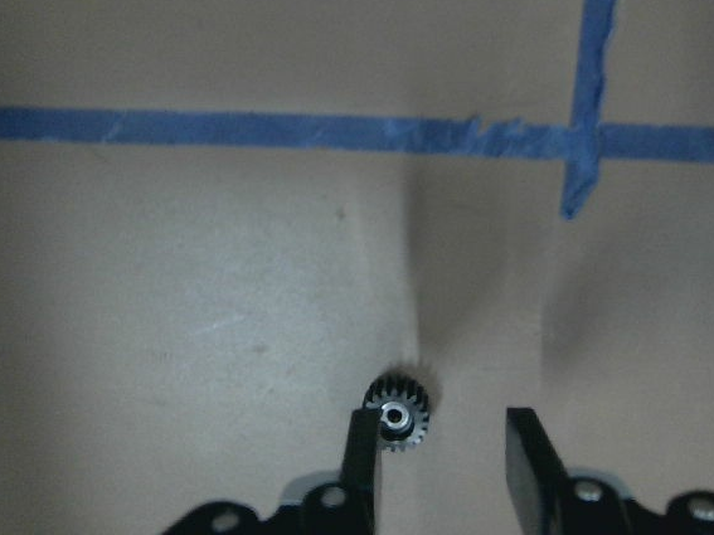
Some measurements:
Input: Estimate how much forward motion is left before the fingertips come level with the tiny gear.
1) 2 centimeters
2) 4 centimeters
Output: 1
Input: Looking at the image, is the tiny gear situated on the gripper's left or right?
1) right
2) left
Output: 2
